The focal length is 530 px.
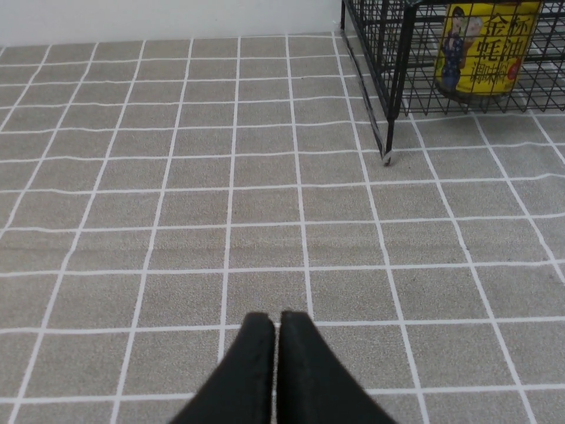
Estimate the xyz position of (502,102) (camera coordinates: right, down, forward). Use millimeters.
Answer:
(189, -95, 468)

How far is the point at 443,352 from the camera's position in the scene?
272 mm

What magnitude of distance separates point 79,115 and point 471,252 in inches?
13.14

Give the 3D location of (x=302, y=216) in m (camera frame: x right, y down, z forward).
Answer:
(0.013, 0.003, 0.353)

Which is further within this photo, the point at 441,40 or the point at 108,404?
the point at 441,40

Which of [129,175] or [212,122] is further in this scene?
[212,122]

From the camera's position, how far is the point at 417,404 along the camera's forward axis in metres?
0.250

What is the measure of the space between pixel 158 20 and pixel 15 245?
0.316 m

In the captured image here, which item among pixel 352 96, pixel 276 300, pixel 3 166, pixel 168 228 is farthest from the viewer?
pixel 352 96

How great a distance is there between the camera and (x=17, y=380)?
26.0 cm

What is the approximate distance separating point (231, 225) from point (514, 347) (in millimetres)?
178

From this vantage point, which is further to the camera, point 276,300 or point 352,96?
point 352,96

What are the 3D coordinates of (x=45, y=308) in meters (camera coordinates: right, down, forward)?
(-0.133, 0.054, 0.294)

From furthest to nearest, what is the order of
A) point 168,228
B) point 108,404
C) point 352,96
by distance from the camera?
point 352,96 > point 168,228 > point 108,404

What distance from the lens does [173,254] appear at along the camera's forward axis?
1.071 ft

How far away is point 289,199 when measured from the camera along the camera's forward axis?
0.367m

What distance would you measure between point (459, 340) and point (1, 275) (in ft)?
0.865

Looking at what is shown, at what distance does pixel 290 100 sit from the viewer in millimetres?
473

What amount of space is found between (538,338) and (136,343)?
0.208 m

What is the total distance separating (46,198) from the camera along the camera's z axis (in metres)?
0.368

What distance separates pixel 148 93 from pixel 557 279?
1.182 feet

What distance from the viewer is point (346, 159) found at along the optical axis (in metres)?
0.403

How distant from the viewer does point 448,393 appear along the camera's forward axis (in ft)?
0.835
